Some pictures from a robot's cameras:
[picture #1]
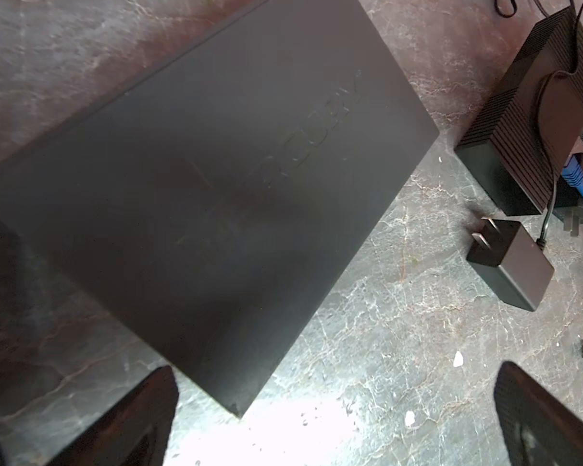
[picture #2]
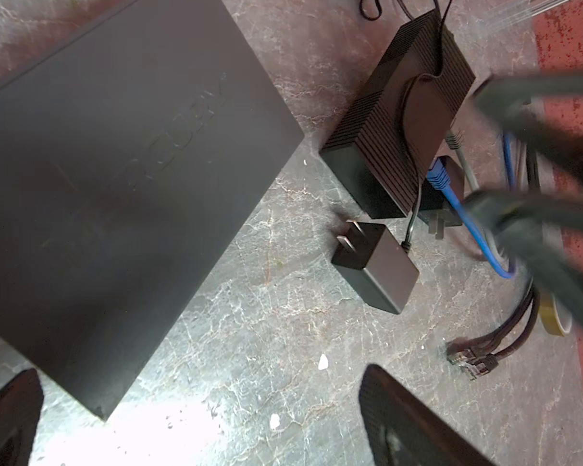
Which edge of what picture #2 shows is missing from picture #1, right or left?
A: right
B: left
A

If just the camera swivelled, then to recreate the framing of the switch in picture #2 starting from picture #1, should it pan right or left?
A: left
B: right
B

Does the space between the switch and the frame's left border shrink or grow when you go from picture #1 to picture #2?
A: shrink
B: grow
A

